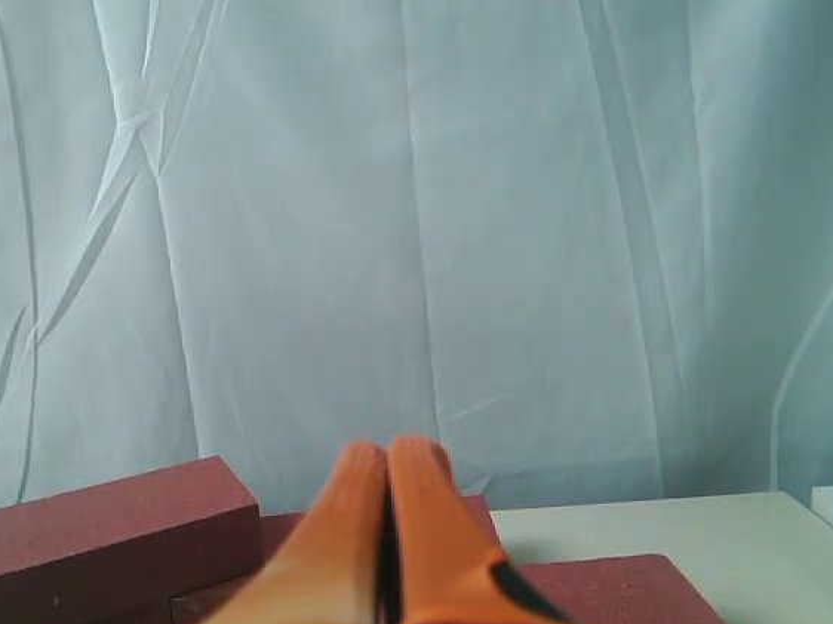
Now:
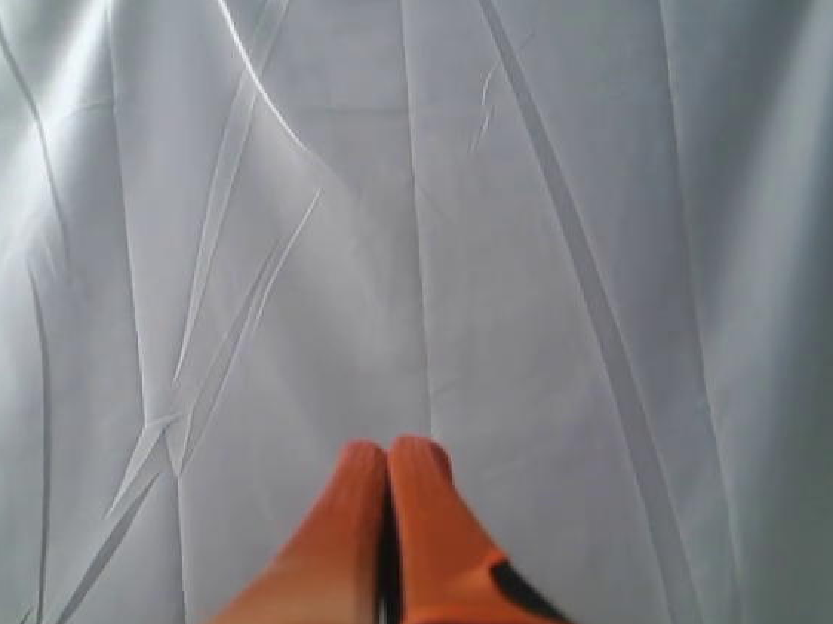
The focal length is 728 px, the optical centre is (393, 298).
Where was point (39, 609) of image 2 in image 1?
[34, 307]
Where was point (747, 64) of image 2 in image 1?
out of view
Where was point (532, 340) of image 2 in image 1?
[518, 27]
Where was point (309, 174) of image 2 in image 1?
out of view
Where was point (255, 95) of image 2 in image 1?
out of view
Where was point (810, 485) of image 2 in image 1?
[786, 172]
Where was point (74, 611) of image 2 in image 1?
[69, 307]
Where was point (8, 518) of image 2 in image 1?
out of view
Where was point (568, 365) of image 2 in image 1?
[553, 54]
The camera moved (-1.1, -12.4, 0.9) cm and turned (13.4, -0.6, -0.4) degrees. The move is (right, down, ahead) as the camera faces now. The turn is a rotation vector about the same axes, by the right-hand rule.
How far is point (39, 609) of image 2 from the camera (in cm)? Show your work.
In image 1: (34, 307)
Lens distortion: small
Without the rotation = (34, 307) rotated by (-13.4, 0.6, 0.4) degrees = (32, 478)
Disparity in y = 478 - 609 = -131 px
Pixels from centre = 478 - 298 = 180 px
Depth = (focal length * move down - pixels from centre * move ahead) / disparity = (728 * (-12.4) - 180 * 0.9) / (-131) = (-9027.2 - 162) / (-131) = -9189.2 / (-131) = 70.1 cm
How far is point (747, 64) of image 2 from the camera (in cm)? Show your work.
In image 1: out of view, so can't triangulate
Depth ≈ 69.3 cm
